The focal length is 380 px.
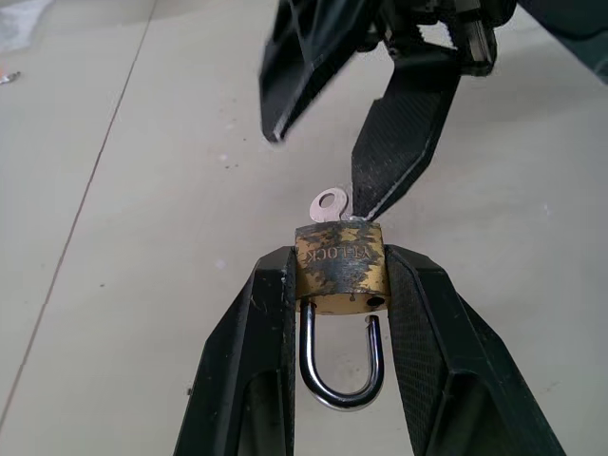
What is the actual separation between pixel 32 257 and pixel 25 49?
13.16 inches

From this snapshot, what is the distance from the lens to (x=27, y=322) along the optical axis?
208mm

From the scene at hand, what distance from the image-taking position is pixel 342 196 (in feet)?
0.360

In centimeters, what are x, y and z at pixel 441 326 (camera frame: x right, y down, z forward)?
(2.4, 1.7, 6.5)

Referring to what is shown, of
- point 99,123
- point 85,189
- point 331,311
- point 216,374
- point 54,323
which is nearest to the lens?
point 216,374

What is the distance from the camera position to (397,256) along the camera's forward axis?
3.59 inches

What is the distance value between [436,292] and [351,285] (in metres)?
0.023

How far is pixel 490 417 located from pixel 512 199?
0.190m

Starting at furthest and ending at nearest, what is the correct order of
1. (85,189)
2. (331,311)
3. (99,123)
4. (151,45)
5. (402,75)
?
(151,45), (99,123), (85,189), (402,75), (331,311)

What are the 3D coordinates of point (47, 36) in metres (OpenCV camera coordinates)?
(-0.310, -0.234, 0.445)

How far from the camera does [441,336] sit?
0.063 metres

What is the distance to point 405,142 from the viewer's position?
0.409 ft

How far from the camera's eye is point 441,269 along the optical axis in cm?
7.9

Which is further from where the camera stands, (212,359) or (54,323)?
(54,323)

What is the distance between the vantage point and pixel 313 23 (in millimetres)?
98

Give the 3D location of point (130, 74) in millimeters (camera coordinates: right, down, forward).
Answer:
(-171, -154, 366)

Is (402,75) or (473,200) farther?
(473,200)

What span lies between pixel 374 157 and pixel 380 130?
0.012m

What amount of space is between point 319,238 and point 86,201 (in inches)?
8.98

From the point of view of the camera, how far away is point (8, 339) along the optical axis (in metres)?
0.203

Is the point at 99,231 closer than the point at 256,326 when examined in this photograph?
No

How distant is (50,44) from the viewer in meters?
0.431

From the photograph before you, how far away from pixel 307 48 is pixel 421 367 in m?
0.080
